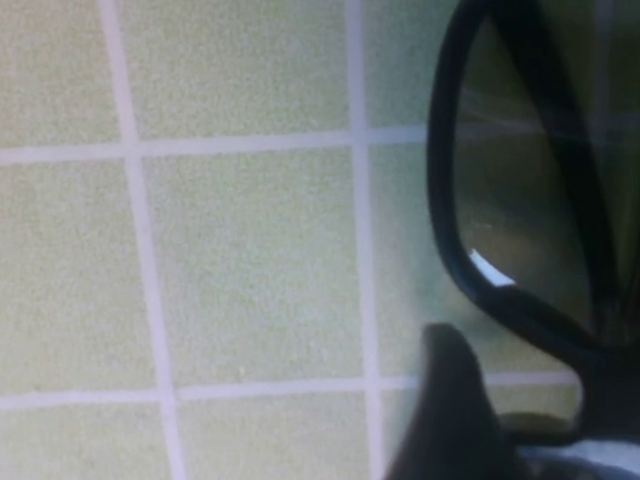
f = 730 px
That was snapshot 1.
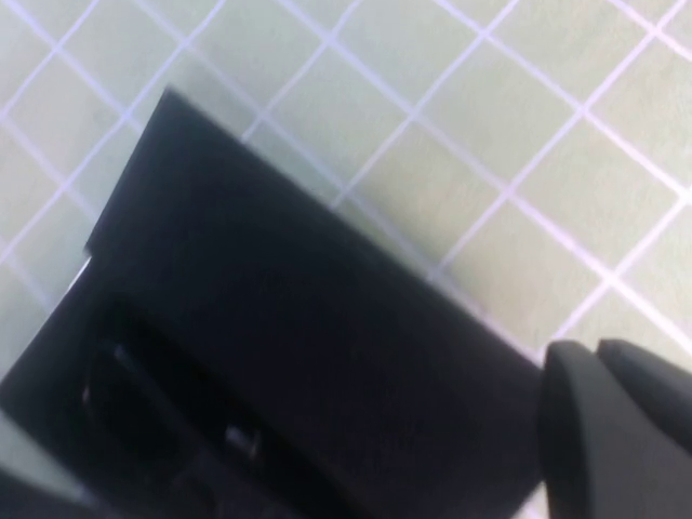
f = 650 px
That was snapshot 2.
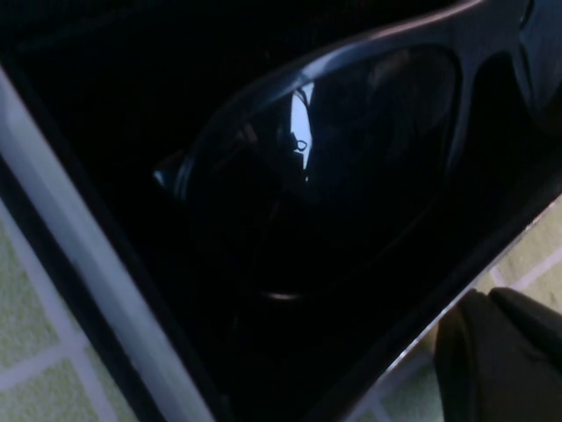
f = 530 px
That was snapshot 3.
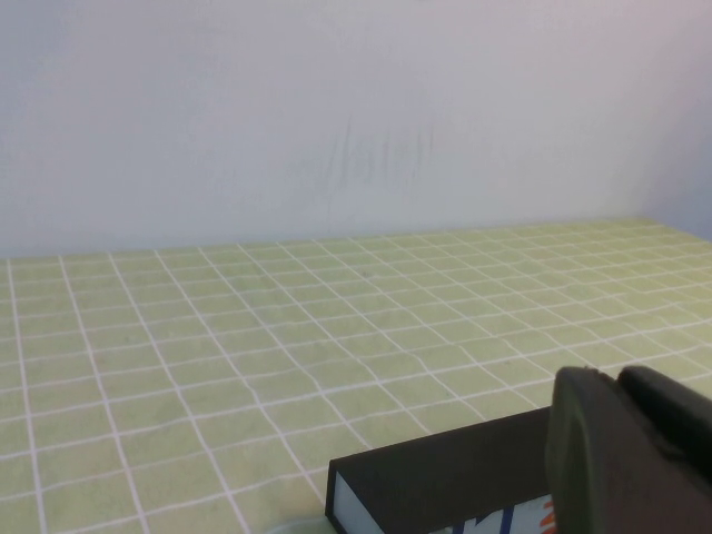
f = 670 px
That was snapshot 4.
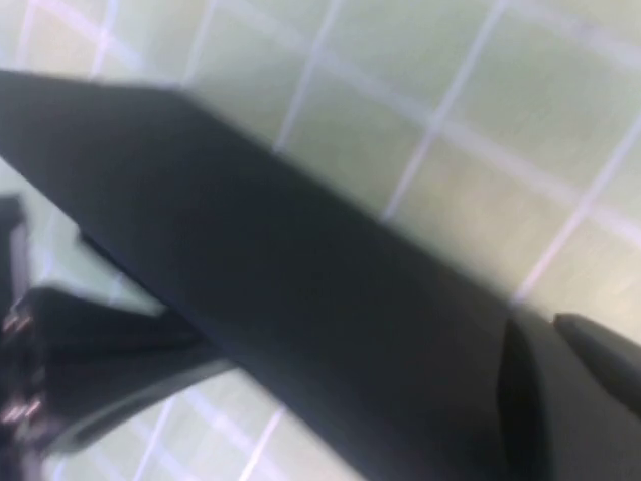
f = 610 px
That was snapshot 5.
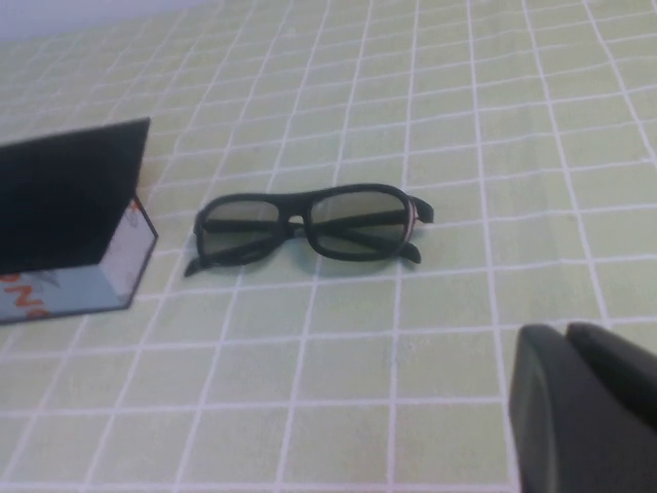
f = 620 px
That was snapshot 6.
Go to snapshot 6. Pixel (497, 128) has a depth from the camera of 430 millimetres.
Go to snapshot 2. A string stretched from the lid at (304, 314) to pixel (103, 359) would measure 83 millimetres.
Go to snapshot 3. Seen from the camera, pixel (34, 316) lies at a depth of 93 millimetres.
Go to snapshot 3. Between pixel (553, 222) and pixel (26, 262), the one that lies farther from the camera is pixel (553, 222).
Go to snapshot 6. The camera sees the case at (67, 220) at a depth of 392 millimetres.
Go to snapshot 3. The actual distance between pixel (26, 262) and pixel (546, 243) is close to 124 millimetres.
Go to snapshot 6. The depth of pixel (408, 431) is 274 millimetres.
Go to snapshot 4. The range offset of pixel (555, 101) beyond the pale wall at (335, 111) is 121 millimetres.
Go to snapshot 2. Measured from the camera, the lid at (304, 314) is 208 millimetres away.
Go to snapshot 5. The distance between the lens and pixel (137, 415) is 287 millimetres.
